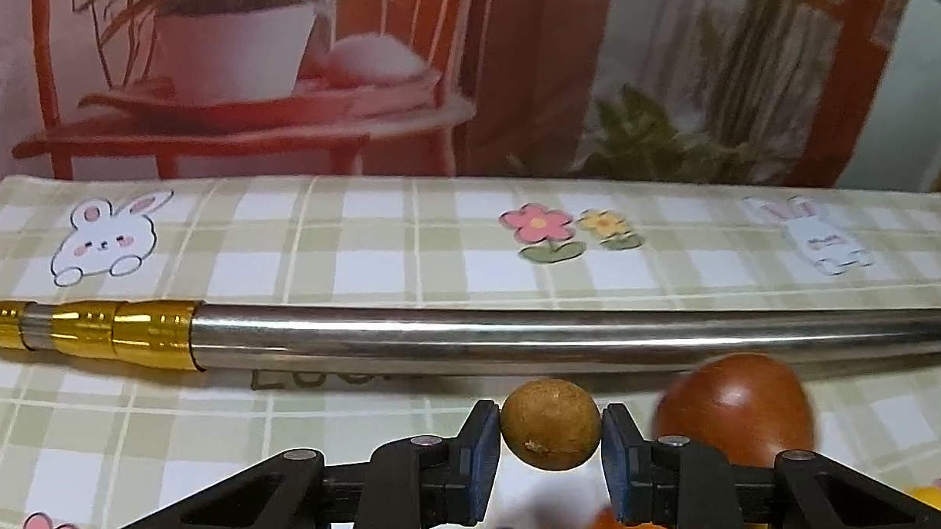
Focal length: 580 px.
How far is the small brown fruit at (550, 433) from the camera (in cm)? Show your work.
Actual size ≈ 2.4 cm
Edge pixels: (550, 378), (550, 470)
Apparent size = 470 - 378 = 92 px
Distance = focal length * actual size / apparent size = 580 * 2.4 / 92 = 15.1 cm
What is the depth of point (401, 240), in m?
0.297
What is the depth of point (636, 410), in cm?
23.8
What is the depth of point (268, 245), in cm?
27.6
